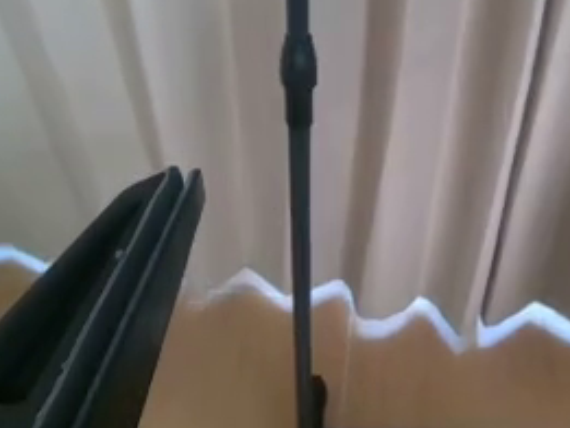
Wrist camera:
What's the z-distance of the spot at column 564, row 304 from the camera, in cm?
141.9cm
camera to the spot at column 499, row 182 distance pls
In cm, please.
115.7cm
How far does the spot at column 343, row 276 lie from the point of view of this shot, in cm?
145.1cm
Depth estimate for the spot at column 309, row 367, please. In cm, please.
98.8cm
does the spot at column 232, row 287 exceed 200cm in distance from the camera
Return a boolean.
false
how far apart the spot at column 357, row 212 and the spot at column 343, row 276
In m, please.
0.189m
